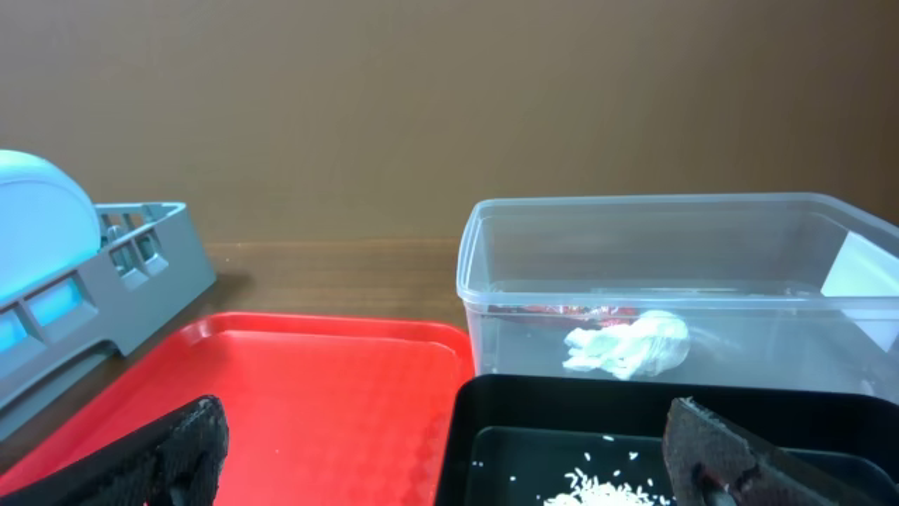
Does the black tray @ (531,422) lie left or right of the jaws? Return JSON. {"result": "right"}
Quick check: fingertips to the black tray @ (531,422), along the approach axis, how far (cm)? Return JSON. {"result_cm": 17.0}
